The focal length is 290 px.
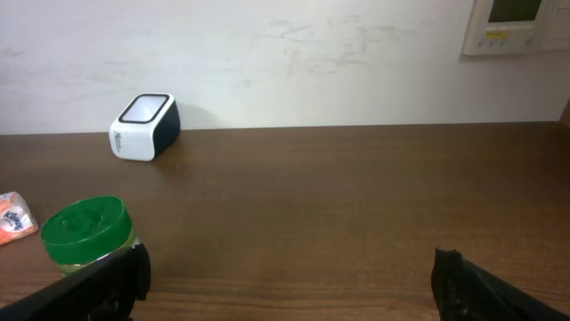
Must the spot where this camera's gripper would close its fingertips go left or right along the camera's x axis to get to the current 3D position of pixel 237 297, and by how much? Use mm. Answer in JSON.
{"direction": "left", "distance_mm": 43}

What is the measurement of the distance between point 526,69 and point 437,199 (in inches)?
15.62

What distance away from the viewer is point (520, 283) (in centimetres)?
27.8

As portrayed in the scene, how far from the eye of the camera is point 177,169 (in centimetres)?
48.8

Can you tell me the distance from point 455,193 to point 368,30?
32.9 cm

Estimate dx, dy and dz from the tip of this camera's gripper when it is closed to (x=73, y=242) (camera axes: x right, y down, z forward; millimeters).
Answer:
(-168, 32, 136)

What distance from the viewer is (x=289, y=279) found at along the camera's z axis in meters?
0.290

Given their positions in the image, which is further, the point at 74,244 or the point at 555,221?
the point at 555,221

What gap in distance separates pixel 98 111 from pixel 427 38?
694 millimetres

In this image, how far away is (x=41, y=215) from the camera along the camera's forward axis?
0.394 metres

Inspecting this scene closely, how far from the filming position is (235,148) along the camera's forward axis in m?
0.552

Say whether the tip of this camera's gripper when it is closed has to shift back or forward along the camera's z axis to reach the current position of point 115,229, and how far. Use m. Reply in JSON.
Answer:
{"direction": "forward", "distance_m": 0.153}

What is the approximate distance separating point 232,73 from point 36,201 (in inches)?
15.25

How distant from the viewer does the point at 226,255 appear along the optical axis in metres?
0.321

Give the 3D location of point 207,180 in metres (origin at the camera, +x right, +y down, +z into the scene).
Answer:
(-0.117, 0.033, 0.457)

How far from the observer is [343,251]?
1.049 ft

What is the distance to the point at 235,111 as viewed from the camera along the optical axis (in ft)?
2.040

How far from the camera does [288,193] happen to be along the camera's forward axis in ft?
1.371

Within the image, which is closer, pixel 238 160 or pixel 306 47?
pixel 238 160

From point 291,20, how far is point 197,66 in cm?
20.5

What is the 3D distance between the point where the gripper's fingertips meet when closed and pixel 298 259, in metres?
0.231

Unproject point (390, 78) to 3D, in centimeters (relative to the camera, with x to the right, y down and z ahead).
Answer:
(21.8, -16.3, 58.2)

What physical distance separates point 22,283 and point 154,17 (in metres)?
0.460

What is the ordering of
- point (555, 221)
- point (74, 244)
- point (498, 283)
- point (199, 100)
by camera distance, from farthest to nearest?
1. point (199, 100)
2. point (555, 221)
3. point (74, 244)
4. point (498, 283)

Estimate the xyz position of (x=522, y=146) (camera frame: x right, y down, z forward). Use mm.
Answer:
(439, -23, 524)

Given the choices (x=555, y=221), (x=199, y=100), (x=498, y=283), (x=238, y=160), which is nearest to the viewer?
(x=498, y=283)

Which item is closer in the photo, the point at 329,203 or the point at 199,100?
the point at 329,203
